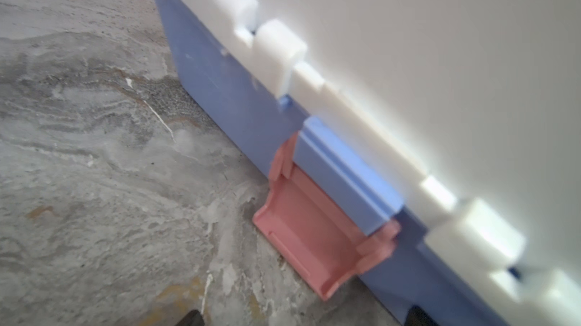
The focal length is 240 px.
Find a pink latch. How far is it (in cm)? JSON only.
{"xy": [305, 225], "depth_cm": 10.0}
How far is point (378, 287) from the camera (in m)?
0.107
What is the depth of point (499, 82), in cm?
3.9
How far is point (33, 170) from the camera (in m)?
0.113
